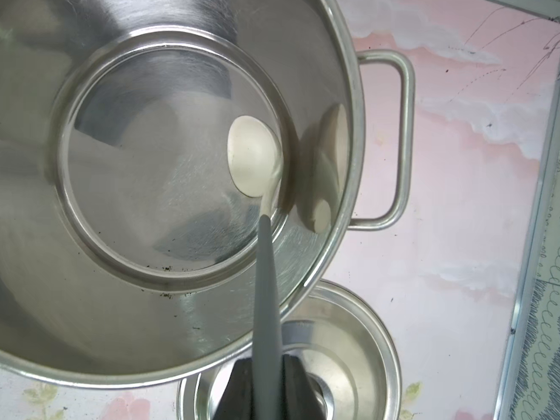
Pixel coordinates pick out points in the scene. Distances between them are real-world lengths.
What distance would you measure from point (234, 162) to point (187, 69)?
0.12 metres

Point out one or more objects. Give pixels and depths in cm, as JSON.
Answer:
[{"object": "spoon", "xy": [252, 158], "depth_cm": 26.9}]

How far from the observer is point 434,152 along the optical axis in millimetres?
363

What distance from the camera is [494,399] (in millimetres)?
390

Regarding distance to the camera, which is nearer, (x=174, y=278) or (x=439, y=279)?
(x=174, y=278)

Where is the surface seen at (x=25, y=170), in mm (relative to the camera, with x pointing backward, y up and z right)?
(-238, 32, -224)

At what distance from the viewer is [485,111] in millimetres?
373

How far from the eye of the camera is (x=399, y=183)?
16.8 cm

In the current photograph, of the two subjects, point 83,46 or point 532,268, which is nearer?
point 83,46

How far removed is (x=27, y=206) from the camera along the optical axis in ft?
0.76

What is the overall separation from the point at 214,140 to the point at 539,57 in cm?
42.5

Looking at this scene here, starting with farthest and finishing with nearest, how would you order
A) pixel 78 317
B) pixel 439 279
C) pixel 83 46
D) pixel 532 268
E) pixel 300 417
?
pixel 532 268
pixel 439 279
pixel 83 46
pixel 78 317
pixel 300 417

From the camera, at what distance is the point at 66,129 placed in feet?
0.93

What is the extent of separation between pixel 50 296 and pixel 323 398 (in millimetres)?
283

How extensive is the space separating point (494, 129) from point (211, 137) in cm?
35.2

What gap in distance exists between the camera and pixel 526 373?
1.447 ft

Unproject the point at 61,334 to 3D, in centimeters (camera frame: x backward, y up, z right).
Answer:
(-17.2, -7.3, -13.8)

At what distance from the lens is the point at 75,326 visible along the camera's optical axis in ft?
0.61
